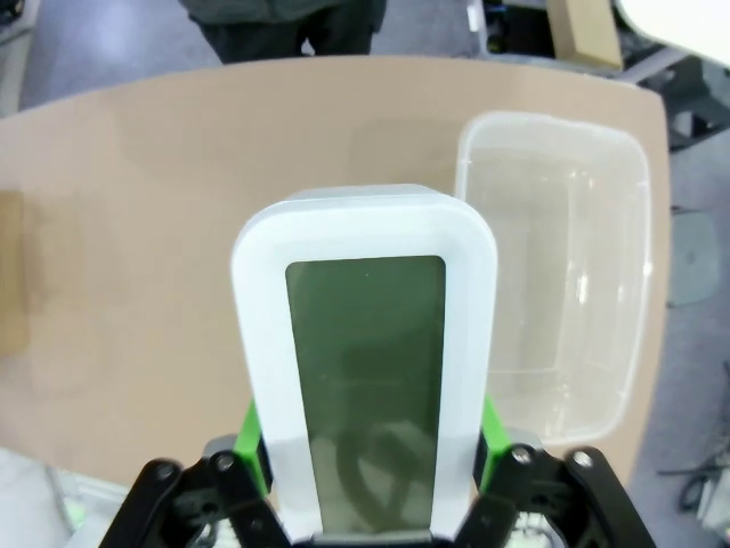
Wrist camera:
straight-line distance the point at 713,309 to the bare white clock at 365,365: 78.1 in
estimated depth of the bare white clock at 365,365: 4.1 in
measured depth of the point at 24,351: 19.8 in
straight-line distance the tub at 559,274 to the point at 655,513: 79.0 in
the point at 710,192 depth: 50.0 in
